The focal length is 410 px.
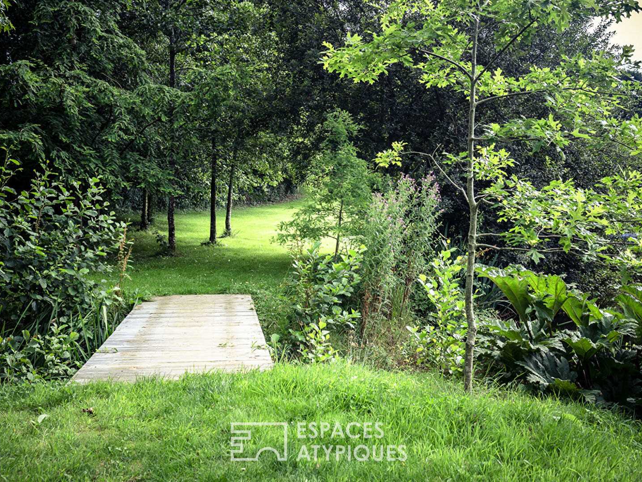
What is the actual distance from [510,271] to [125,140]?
30.1ft

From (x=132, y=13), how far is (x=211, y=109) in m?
4.04

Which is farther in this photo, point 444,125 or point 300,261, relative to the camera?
point 444,125

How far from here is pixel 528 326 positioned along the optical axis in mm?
3578

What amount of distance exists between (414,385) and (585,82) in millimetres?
2278

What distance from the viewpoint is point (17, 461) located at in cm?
202

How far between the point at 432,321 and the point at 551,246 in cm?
404

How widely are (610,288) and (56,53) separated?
37.9 feet

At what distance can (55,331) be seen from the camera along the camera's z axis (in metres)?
3.85

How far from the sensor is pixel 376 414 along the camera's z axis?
2.51 metres

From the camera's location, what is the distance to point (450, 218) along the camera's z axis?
351 inches

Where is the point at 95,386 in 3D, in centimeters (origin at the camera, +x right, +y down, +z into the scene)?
(-161, 103, 293)

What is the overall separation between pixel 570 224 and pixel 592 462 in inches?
48.4

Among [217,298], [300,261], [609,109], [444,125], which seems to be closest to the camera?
[609,109]

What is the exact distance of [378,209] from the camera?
554 cm

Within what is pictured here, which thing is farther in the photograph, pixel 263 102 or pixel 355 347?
pixel 263 102

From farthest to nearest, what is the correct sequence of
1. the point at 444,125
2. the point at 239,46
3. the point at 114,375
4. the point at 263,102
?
1. the point at 239,46
2. the point at 263,102
3. the point at 444,125
4. the point at 114,375

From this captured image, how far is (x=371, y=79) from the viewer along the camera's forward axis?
3.21 m

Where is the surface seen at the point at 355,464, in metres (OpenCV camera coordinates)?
(0.17, 1.11, 2.05)

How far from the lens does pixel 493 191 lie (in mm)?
2667

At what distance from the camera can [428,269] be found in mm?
5643

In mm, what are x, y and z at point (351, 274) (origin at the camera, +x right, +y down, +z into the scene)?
(323, 351, 4373)

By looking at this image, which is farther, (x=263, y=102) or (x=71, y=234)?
(x=263, y=102)
